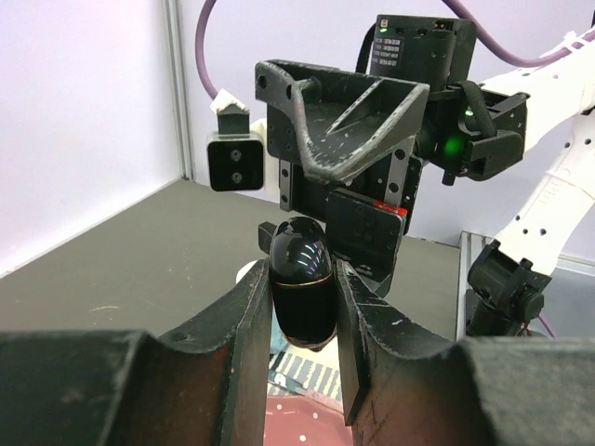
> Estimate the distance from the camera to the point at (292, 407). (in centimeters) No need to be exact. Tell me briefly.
Roughly 41 centimetres.
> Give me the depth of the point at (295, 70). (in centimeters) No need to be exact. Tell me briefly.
Estimated at 21 centimetres.
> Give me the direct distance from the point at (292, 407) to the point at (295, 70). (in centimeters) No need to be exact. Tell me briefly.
36 centimetres or so.
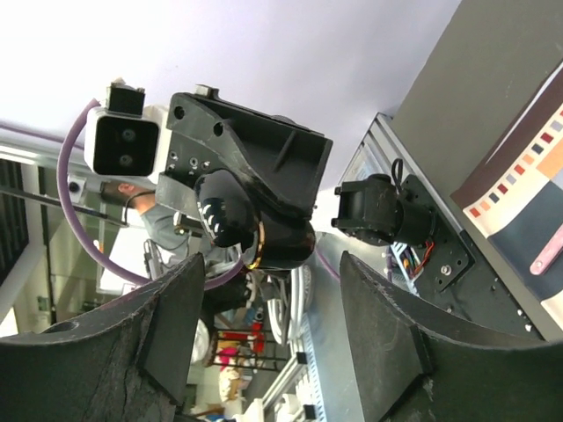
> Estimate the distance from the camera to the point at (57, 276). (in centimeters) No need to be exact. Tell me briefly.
Roughly 438 centimetres.
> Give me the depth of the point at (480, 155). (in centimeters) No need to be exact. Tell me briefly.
Estimated at 46 centimetres.
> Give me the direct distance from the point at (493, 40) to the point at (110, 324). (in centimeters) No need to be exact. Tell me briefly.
58 centimetres or so.
